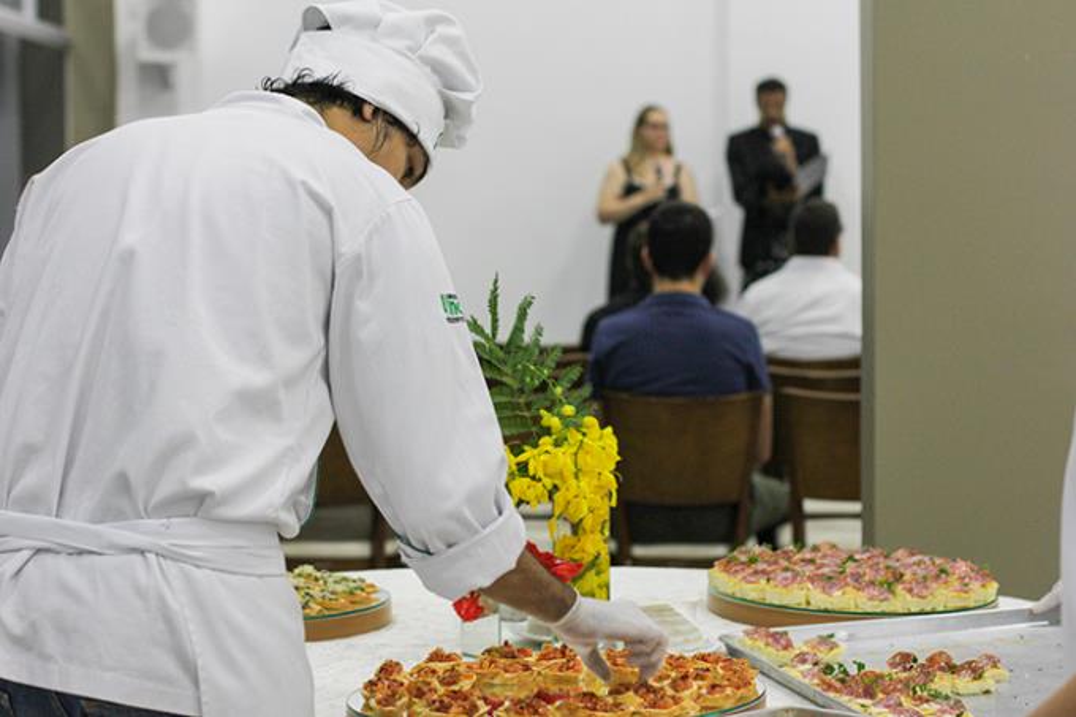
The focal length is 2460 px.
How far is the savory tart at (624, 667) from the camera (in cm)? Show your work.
Opposite edges: (620, 650), (620, 685)
Actual size ≈ 5.0 cm
Size in the image = 685 − 650 = 35 px
Depth = focal length × actual size ÷ size in the image = 2460 × 5.0 ÷ 35 = 351.4 cm
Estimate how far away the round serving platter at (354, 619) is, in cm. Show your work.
Opposite edges: (304, 636), (392, 606)
Actual size ≈ 14.8 cm
Size in the image = √((392 − 304)² + (636 − 606)²) = 93 px
Depth = focal length × actual size ÷ size in the image = 2460 × 14.8 ÷ 93 = 391.5 cm
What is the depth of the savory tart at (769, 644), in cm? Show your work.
Opposite edges: (746, 628), (794, 655)
Actual size ≈ 8.1 cm
Size in the image = √((794 − 746)² + (655 − 628)²) = 55 px
Depth = focal length × actual size ÷ size in the image = 2460 × 8.1 ÷ 55 = 362.3 cm
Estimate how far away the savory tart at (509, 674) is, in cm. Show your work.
Opposite edges: (475, 681), (537, 681)
Actual size ≈ 8.8 cm
Size in the image = 537 − 475 = 62 px
Depth = focal length × actual size ÷ size in the image = 2460 × 8.8 ÷ 62 = 349.2 cm
